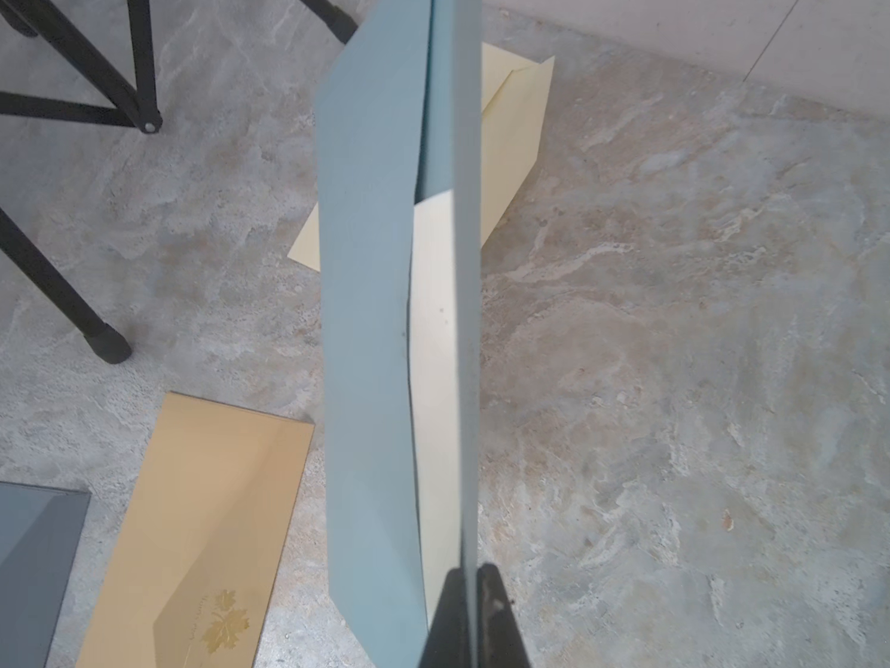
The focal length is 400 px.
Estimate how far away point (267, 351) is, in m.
0.29
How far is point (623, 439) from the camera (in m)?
0.27
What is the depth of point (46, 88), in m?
0.35
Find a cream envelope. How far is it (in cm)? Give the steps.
Position in the image: (182, 605)
Endpoints: (118, 539), (274, 579)
Apparent size = sqrt((274 - 118)^2 + (579 - 539)^2) = 161 px
Actual size: about 11.1 cm
Distance = focal length * actual size / apparent size = 400 * 11.1 / 161 = 27.6 cm
